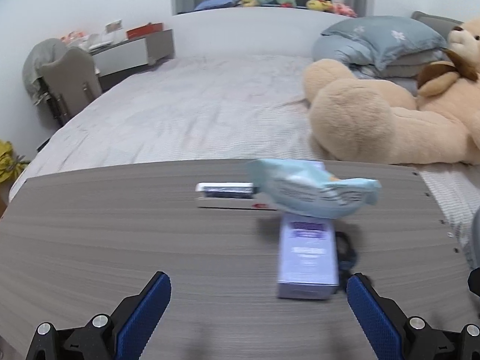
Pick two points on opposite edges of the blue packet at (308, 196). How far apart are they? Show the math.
Physical size ≈ 4.3 cm
Opposite edges: (305, 215), (316, 162)
Apparent size = √((316 - 305)² + (215 - 162)²) = 54 px
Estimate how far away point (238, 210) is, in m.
0.246
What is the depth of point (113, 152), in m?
0.504
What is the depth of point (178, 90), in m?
0.802
